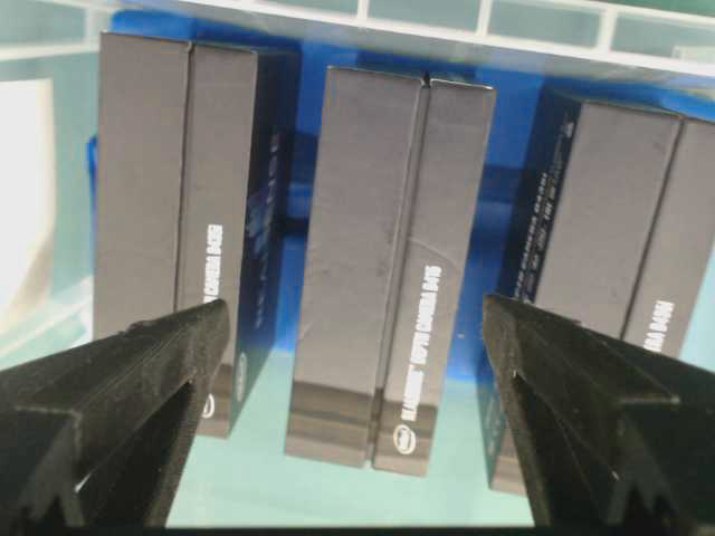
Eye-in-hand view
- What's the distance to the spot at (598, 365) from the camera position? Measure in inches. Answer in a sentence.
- From the viewpoint of this photo, the spot at (598, 365) is 4.1 inches away.
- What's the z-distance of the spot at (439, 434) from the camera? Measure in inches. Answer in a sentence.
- The depth of the spot at (439, 434) is 15.2 inches.
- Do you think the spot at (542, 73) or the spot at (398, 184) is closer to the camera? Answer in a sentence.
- The nearer to the camera, of the spot at (542, 73) and the spot at (398, 184), is the spot at (398, 184).
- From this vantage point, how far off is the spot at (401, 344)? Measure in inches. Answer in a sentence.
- The spot at (401, 344) has a depth from the camera of 10.6 inches.
